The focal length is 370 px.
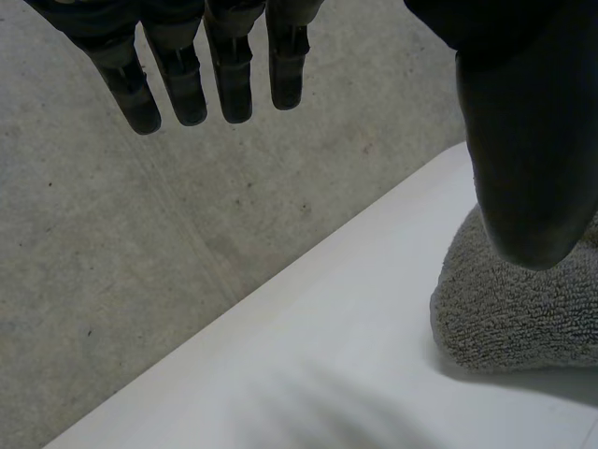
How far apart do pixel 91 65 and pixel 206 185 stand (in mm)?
254

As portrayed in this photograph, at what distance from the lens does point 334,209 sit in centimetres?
76.1

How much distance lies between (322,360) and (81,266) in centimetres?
41.5

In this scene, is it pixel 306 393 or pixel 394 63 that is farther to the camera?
pixel 394 63

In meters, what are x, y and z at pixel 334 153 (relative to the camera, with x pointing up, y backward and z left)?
(0.154, -0.768, -0.071)

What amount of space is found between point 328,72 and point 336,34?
0.307ft

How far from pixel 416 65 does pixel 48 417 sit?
0.998 m

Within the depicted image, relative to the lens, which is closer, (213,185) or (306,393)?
(306,393)

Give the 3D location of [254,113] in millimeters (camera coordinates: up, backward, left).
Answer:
(215, -692, 86)

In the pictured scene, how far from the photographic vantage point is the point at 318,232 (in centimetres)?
73.9

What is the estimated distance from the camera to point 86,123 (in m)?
0.564

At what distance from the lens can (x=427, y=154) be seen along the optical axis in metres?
0.889

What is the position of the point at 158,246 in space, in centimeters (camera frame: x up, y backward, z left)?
(-3.1, -60.3, 23.3)

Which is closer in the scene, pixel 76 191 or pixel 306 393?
pixel 306 393

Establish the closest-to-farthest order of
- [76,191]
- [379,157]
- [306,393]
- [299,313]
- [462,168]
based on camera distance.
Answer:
[306,393] < [299,313] < [76,191] < [462,168] < [379,157]

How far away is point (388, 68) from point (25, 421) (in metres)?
0.935

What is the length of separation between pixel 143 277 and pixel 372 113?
1.906 feet

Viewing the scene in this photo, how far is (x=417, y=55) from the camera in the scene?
893 millimetres

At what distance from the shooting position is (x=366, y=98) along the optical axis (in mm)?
816

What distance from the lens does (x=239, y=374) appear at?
1.328 feet

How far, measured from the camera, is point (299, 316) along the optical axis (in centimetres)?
45.8

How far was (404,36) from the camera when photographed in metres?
0.877

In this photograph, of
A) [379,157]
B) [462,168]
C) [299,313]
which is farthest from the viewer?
[379,157]
